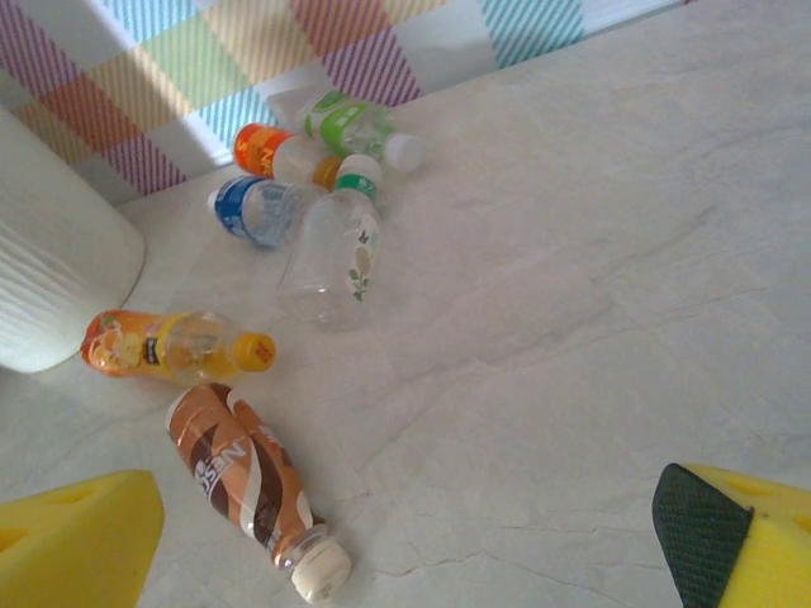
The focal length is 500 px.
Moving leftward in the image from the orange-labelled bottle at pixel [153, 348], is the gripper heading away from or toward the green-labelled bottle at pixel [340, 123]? away from
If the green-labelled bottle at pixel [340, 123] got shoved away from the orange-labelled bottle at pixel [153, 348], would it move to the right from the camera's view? yes
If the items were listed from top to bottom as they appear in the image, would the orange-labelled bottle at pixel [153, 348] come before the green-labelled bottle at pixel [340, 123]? no
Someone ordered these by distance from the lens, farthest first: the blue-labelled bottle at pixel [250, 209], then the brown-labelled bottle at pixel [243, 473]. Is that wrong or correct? correct
